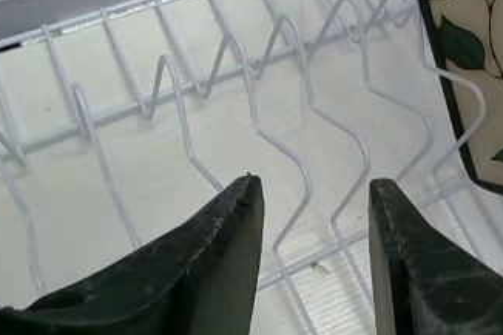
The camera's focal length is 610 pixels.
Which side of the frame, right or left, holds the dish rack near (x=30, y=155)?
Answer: left
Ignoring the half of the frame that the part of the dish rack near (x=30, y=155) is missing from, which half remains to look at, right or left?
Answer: left
